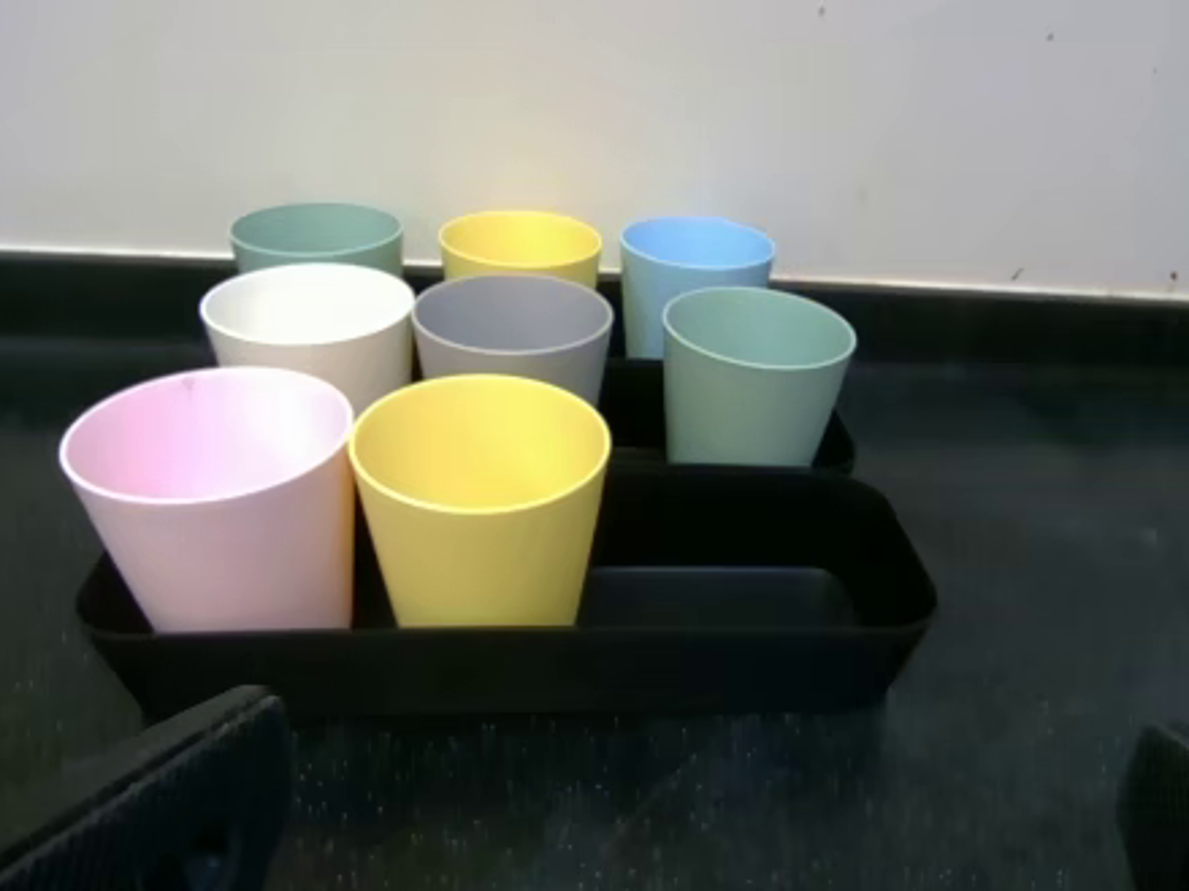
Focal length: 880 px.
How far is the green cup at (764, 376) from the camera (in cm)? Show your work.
Physical span ~ 6.7 cm
Edges: (664, 376), (843, 376)
Span in pixels = 843 - 664 = 179 px
Distance from the camera = focal length * physical span / span in pixels = 880 * 6.7 / 179 = 32.9 cm
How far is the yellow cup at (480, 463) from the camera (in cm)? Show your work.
Physical span ~ 7.9 cm
Edges: (480, 375), (480, 624)
Span in pixels = 624 - 375 = 249 px
Distance from the camera = focal length * physical span / span in pixels = 880 * 7.9 / 249 = 27.9 cm
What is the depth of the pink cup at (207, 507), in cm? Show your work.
Physical span ~ 7.8 cm
Edges: (207, 369), (207, 629)
Span in pixels = 629 - 369 = 260 px
Distance from the camera = focal length * physical span / span in pixels = 880 * 7.8 / 260 = 26.4 cm
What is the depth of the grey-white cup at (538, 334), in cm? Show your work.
Physical span ~ 7.5 cm
Edges: (412, 316), (608, 345)
Span in pixels = sqrt((608 - 412)**2 + (345 - 316)**2) = 198 px
Distance from the camera = focal length * physical span / span in pixels = 880 * 7.5 / 198 = 33.3 cm
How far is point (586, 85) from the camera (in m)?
0.426
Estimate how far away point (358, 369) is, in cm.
30.9
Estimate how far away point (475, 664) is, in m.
0.264
